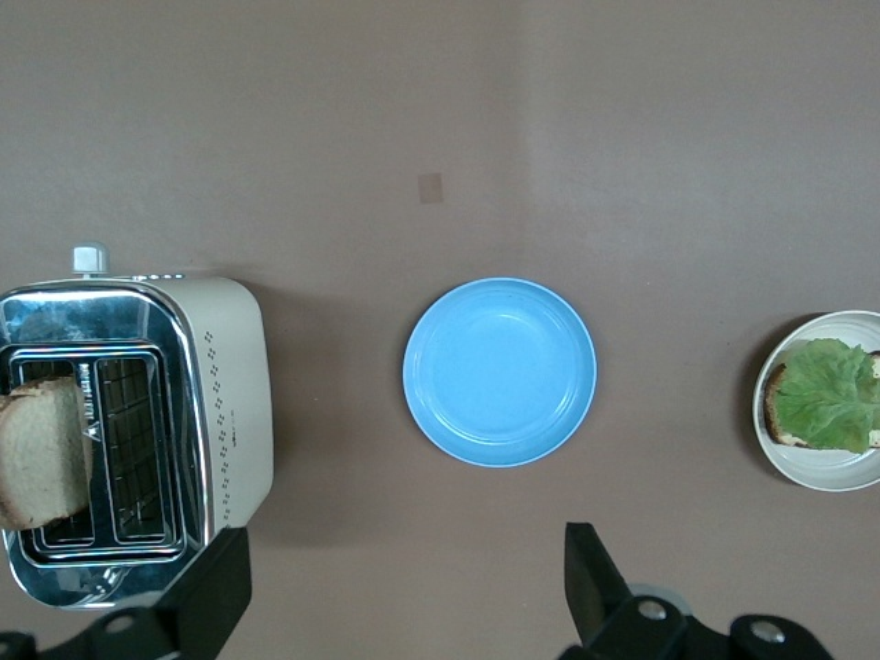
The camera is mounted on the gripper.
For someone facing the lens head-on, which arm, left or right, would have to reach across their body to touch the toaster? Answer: left
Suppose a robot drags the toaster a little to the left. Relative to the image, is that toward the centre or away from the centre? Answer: away from the centre
